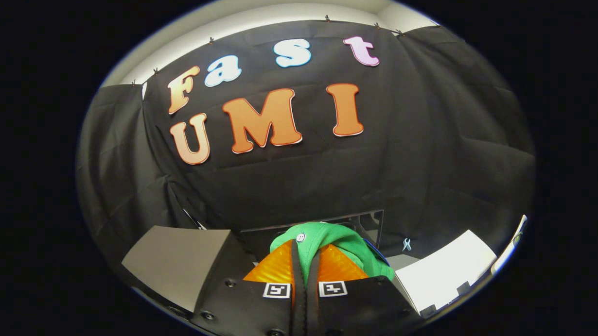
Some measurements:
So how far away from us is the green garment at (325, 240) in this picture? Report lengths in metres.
0.115 metres.
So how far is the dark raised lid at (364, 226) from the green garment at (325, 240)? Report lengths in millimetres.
302 millimetres.
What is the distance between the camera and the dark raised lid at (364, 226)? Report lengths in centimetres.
35.8 centimetres.
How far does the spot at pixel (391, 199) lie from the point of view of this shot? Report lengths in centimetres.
83.7 centimetres.
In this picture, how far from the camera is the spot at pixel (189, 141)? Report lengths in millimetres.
828 millimetres.
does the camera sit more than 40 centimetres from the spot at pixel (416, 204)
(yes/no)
Yes.
